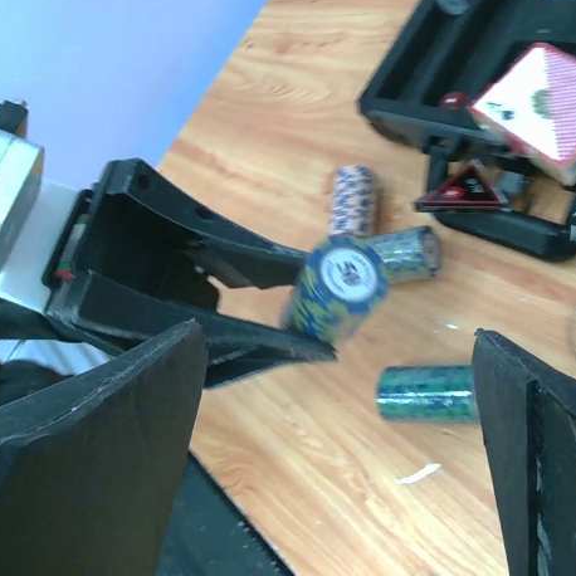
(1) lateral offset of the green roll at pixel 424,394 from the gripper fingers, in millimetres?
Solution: 48 mm right
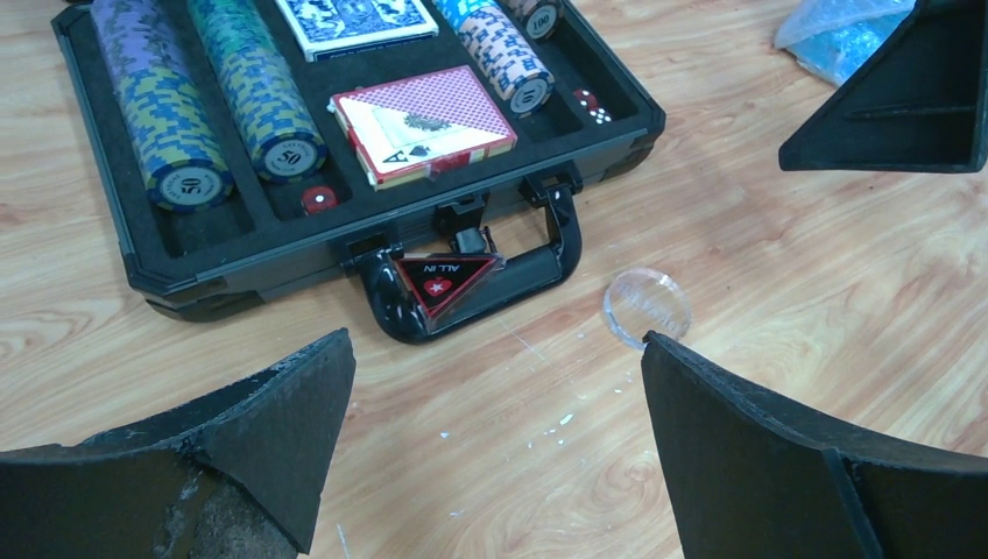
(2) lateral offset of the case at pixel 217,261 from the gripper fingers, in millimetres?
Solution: 136 mm left
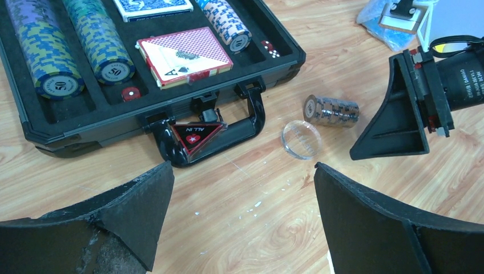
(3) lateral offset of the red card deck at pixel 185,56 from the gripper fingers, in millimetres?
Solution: 68 mm left
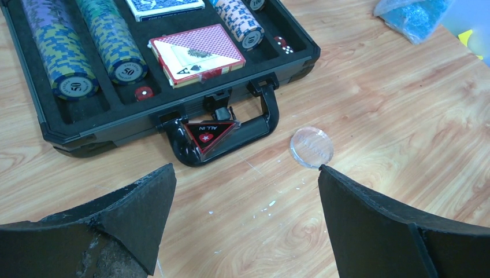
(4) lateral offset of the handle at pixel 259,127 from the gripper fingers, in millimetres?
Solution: 13 mm right
